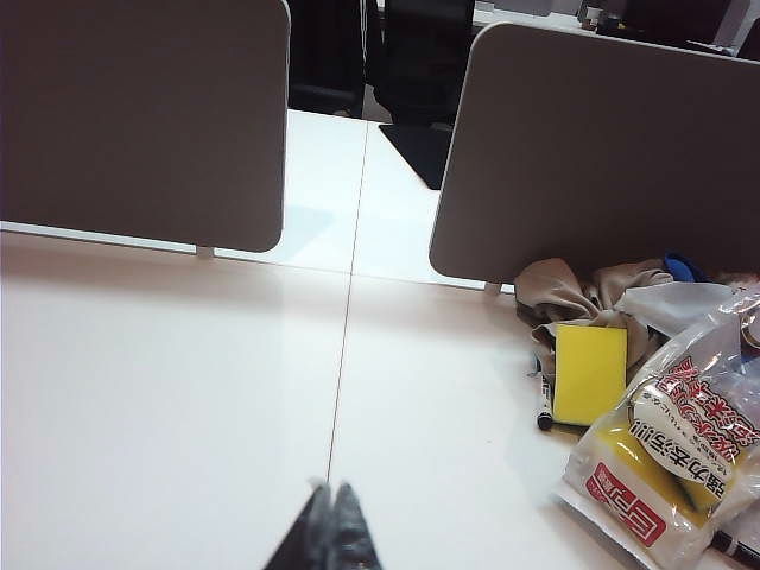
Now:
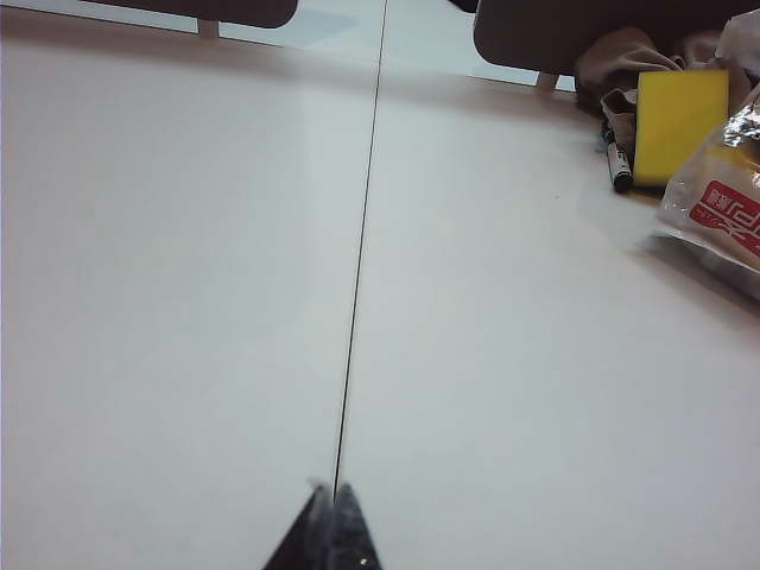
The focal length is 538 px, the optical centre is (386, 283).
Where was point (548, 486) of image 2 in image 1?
out of view
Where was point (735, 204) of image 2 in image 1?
[616, 490]
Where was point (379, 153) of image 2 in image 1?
[344, 400]
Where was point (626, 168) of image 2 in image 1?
[548, 408]
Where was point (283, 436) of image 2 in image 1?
out of view
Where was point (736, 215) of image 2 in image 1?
[617, 499]
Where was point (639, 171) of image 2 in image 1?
[557, 416]
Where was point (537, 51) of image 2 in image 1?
[482, 269]
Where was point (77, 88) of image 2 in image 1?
[94, 344]
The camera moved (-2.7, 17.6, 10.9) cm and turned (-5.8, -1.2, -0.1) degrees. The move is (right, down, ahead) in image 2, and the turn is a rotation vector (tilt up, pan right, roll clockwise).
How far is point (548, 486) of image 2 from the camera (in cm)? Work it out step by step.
In image 1: out of view, so can't triangulate
Depth ≈ 23.2 cm
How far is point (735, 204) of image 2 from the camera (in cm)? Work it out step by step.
In image 1: (616, 490)
Lens distortion: small
With the camera's turn undone = (616, 490) rotated by (5.8, 1.2, 0.1) degrees = (621, 432)
Parallax in y = 432 - 204 = 228 px
Pixels from centre = 432 - 283 = 149 px
Depth = (focal length * move down - pixels from centre * move ahead) / parallax = (538 * 17.6 - 149 * 10.9) / 228 = (9468.8 - 1624.1) / 228 = 7844.7 / 228 = 34.4 cm
